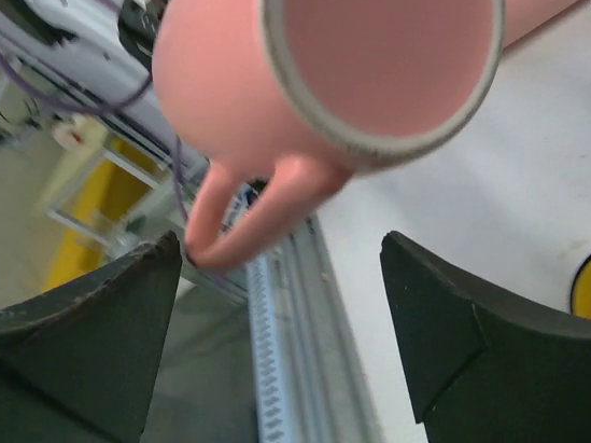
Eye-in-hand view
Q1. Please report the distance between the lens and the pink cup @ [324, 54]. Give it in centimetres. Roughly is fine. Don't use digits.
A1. Seven centimetres

